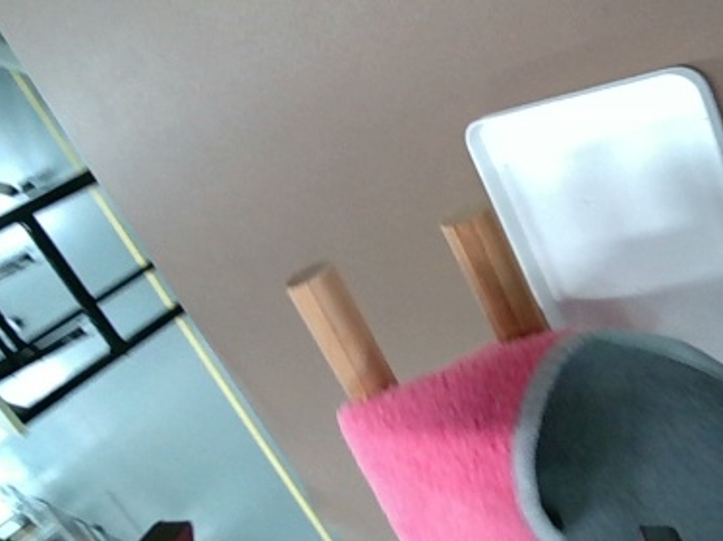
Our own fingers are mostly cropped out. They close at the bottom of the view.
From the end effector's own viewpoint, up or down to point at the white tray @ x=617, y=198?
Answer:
Up.
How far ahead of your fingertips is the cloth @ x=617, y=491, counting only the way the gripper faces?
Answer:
Approx. 4.6 cm.
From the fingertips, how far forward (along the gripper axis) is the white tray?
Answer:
Approx. 11.7 cm.
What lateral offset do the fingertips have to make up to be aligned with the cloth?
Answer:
Right by 5.3 cm.
